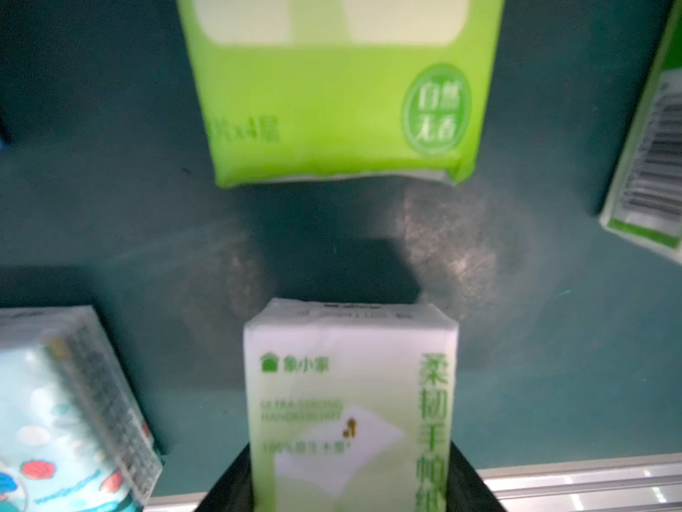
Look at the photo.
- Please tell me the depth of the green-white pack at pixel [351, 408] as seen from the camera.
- Around 2.5 in.
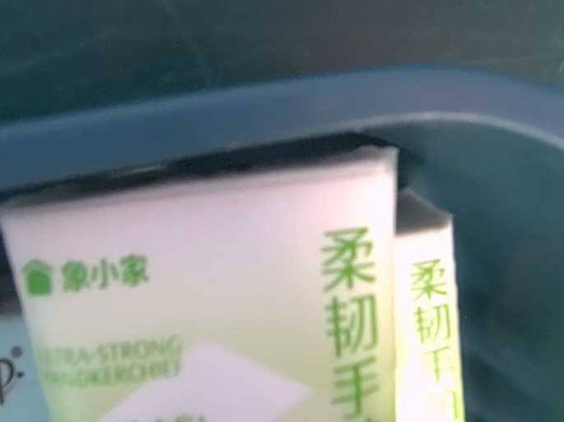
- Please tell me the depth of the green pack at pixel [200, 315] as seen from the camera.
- Around 2.9 in.
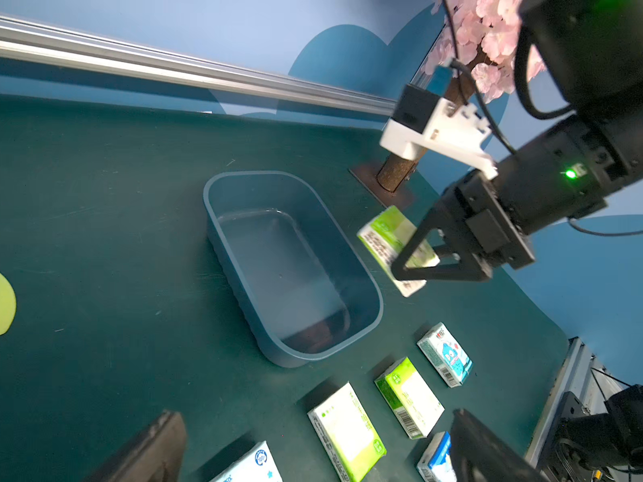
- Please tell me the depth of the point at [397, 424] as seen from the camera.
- Around 12.1 in.
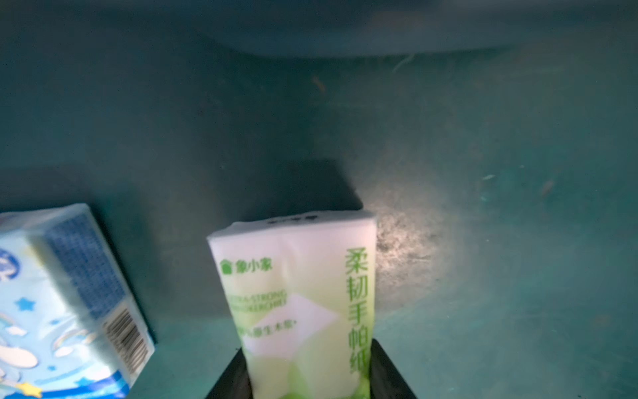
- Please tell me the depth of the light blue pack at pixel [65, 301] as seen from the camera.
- Around 3.0 in.
